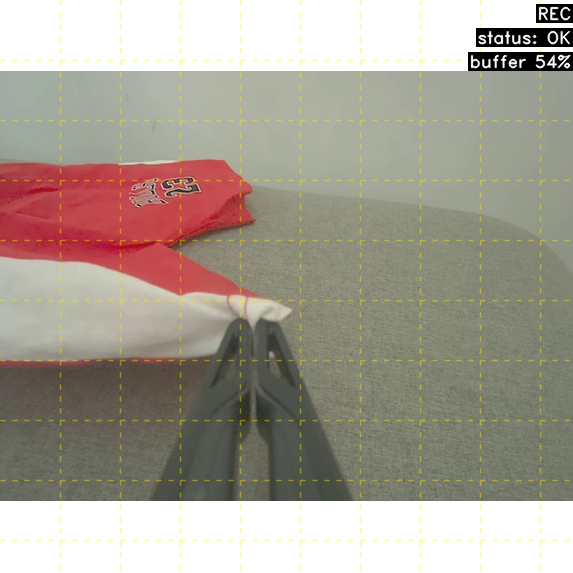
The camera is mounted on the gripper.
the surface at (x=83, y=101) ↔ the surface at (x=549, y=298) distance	60.0 cm
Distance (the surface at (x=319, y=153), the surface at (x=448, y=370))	37.7 cm
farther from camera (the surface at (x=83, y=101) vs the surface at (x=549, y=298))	the surface at (x=83, y=101)
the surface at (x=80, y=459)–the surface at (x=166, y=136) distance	47.7 cm
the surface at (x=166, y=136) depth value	54.3 cm
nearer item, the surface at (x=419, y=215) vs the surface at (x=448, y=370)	the surface at (x=448, y=370)
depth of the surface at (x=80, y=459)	17.2 cm
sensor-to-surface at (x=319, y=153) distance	53.2 cm
